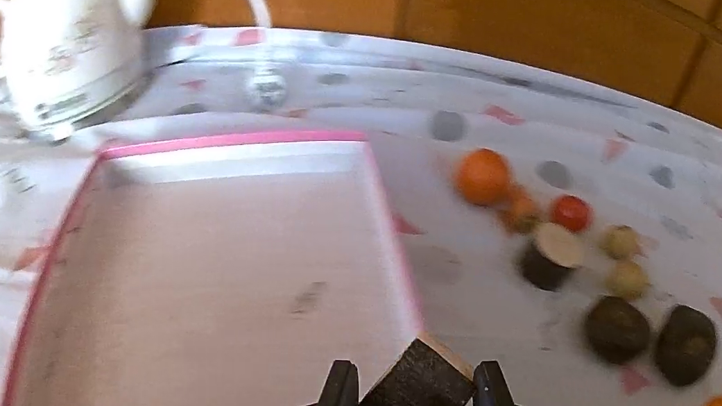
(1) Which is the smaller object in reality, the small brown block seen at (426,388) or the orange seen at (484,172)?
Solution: small brown block
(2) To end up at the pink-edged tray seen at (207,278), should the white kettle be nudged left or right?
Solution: right
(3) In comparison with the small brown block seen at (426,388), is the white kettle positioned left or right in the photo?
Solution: left
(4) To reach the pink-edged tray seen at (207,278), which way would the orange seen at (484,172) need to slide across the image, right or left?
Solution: left
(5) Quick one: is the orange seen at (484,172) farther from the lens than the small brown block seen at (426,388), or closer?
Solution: farther
